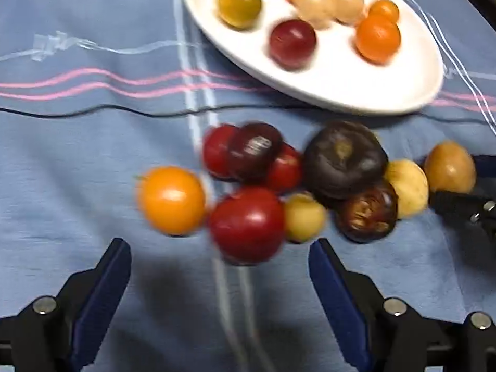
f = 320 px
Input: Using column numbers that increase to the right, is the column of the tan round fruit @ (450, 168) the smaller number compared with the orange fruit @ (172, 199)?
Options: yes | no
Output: no
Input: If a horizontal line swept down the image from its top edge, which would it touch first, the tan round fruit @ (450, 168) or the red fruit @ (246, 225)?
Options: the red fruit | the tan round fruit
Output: the tan round fruit
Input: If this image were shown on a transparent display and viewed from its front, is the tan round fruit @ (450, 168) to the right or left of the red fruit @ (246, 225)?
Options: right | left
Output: right
